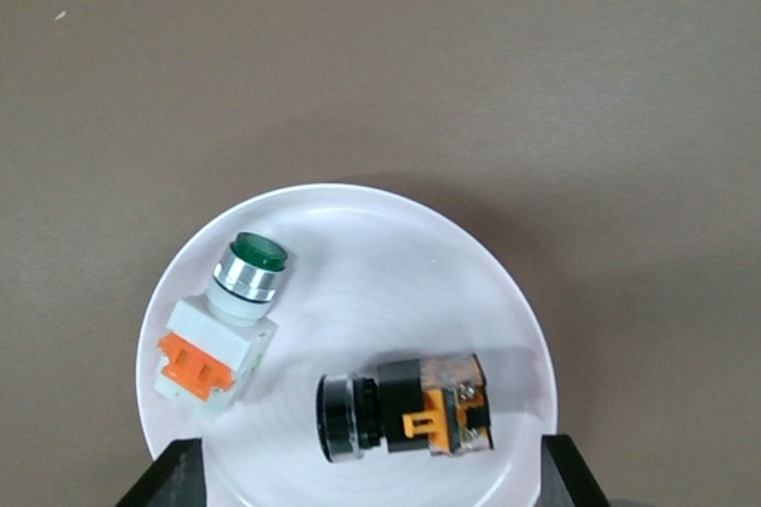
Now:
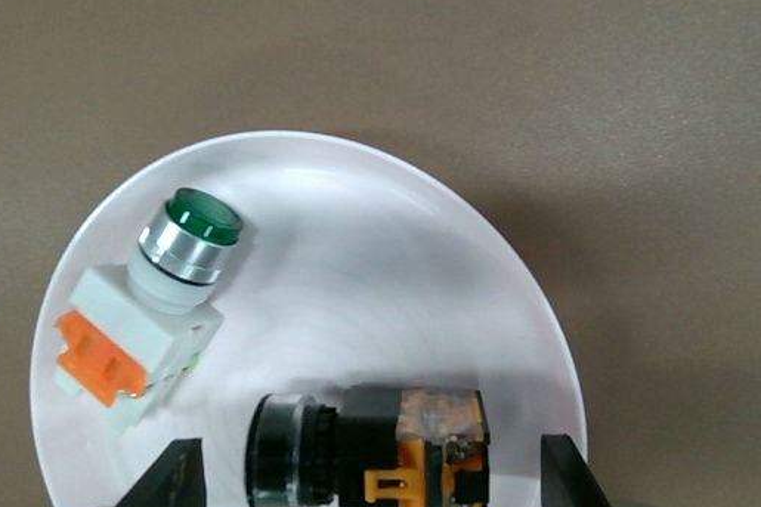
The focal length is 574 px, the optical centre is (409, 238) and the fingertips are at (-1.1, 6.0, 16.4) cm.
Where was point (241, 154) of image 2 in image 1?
[278, 203]
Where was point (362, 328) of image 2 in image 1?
[384, 320]
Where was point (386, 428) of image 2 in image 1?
[413, 385]
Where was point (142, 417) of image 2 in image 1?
[227, 407]
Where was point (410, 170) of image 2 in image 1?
[406, 202]
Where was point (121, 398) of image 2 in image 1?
[213, 393]
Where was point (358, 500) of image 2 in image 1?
[401, 436]
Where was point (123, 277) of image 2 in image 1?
[204, 303]
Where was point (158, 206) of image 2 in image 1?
[224, 248]
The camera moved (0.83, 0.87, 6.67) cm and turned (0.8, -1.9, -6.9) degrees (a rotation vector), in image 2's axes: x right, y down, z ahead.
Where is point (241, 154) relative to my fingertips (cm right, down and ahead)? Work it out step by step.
In image 1: (278, 203)
Lens distortion: small
Corrected for the turn = (278, 203) rotated by (-0.8, 1.9, 6.9) degrees = (303, 197)
Disparity in x = 303 - 241 = 62 px
Pixels from centre = 303 - 409 = -106 px
Depth = (focal length * move right - pixels from centre * move ahead) / disparity = (574 * 0.83 - (-106) * 6.67) / 62 = (476.42 - (-707.02)) / 62 = 1183.44 / 62 = 19.1 cm
Right of the camera = (x - centre x) * depth / focal length = (241 - 409) * 19.1 / 574 = -5.6 cm
Down from the camera = (y - centre y) * depth / focal length = (154 - 238) * 19.1 / 574 = -2.8 cm
From the fingertips = (right, down, depth) - fingertips = (-5.6, -2.8, 19.1) - (-1.1, 6.0, 16.4) = (-4.5, -8.8, 2.7) cm
Between the fingers? no
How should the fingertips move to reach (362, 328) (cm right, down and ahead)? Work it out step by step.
In image 1: (384, 320)
Lens distortion: small
Corrected for the turn = (384, 320) rotated by (-0.8, 1.9, 6.9) degrees = (393, 326)
Disparity in x = 393 - 362 = 31 px
Pixels from centre = 393 - 409 = -16 px
Depth = (focal length * move right - pixels from centre * move ahead) / disparity = (574 * 0.83 - (-16) * 6.67) / 31 = (476.42 - (-106.72)) / 31 = 583.14 / 31 = 18.8 cm
Right of the camera = (x - centre x) * depth / focal length = (362 - 409) * 18.8 / 574 = -1.5 cm
Down from the camera = (y - centre y) * depth / focal length = (328 - 238) * 18.8 / 574 = 2.9 cm
From the fingertips = (right, down, depth) - fingertips = (-1.5, 2.9, 18.8) - (-1.1, 6.0, 16.4) = (-0.4, -3.1, 2.4) cm
Between the fingers? no
